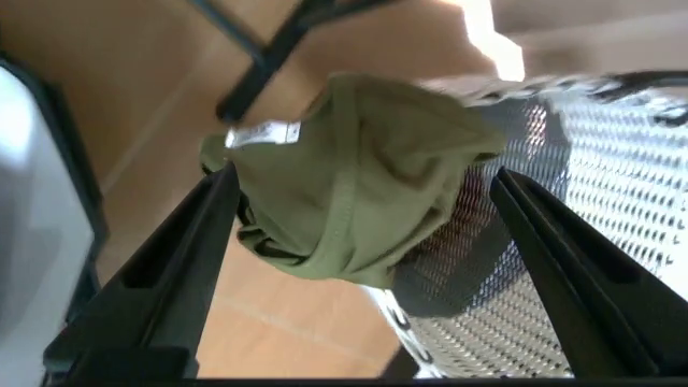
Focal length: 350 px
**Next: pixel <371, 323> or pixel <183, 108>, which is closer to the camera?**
Pixel <183, 108>.

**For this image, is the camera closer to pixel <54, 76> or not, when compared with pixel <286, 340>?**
Yes.

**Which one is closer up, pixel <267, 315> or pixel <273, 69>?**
Pixel <273, 69>.

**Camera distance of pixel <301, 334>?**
821 mm.

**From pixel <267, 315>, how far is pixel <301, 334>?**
111 mm.

